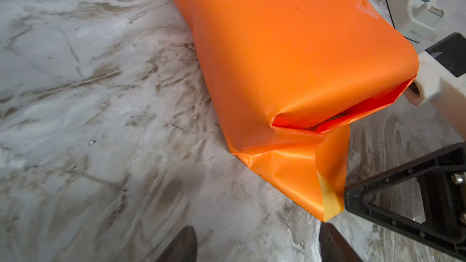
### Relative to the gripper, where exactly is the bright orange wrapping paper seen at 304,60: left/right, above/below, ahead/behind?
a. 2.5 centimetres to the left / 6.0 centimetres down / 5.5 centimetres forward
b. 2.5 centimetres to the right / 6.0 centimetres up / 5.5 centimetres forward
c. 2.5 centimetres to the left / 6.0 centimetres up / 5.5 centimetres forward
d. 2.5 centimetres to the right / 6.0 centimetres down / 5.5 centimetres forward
b.

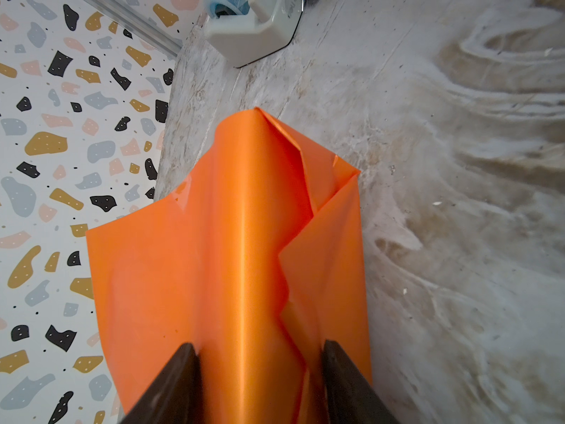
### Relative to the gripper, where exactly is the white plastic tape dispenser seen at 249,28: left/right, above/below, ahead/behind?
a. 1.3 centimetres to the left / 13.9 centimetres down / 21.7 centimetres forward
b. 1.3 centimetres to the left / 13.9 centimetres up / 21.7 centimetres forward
b.

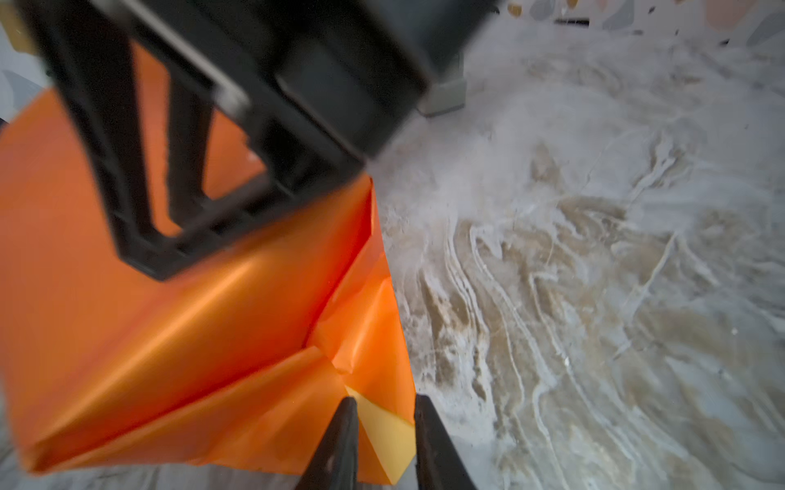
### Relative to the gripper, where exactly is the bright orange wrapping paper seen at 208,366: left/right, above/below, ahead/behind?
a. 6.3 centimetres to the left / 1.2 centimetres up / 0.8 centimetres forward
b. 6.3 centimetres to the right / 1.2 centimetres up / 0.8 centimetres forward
a.

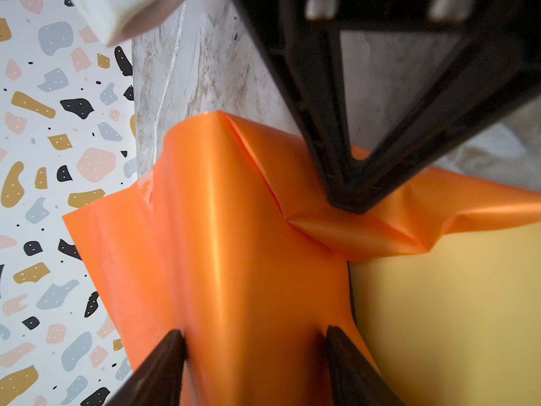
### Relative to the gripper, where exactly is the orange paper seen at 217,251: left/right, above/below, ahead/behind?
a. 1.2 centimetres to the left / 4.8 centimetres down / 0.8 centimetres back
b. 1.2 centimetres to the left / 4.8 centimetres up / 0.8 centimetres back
b.

